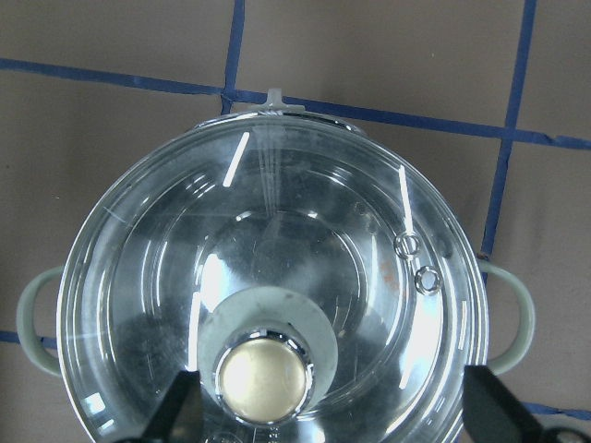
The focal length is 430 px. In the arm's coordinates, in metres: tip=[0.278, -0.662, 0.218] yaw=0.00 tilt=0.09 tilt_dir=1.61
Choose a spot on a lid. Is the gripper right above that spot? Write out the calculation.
Lid: at (271, 256)
Spot straight below the gripper: (323, 343)
Error right in the picture ≈ -0.030 m
Error up in the picture ≈ 0.031 m
Picture right, in the arm's axes = (cos(yaw), sin(yaw)) = (cos(0.00), sin(0.00)) = (1.000, 0.000)
Picture up, in the arm's axes = (-sin(yaw), cos(yaw)) = (0.000, 1.000)
Move = error right × picture right + error up × picture up = -0.030 × (1.000, 0.000) + 0.031 × (0.000, 1.000) = (-0.030, 0.031) m
Target = tip + move = (0.278, -0.662) + (-0.030, 0.031) = (0.248, -0.631) m
Distance to move = √((-0.030)² + 0.031²) = 0.043 m
Lined up (within 0.02 m)? 0.043 ≥ 0.02, so no
